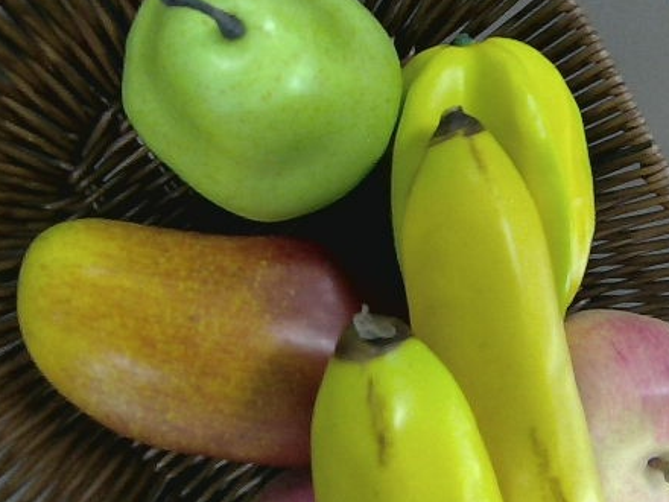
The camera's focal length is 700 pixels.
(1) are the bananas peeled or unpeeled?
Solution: unpeeled
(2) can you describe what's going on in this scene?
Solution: several smooth, shiny fruits are sitting in a dark brown woven basket, seen from close up. there's a green one with a dark stem, a yellow and red mango-like one, a couple of bananas, a ridged yellow one and part of a pinkish one at the right. a bit of plain grey surface shows past the basket's edge.
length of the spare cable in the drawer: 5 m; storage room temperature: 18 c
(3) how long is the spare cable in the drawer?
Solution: 5 m
(4) Depth of pixel <174, 241> from the viewer (cm)? A rough figure will do.
Solution: 19
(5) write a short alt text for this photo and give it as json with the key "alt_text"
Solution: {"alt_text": "a close view of assorted fruit in a dark brown woven basket"}
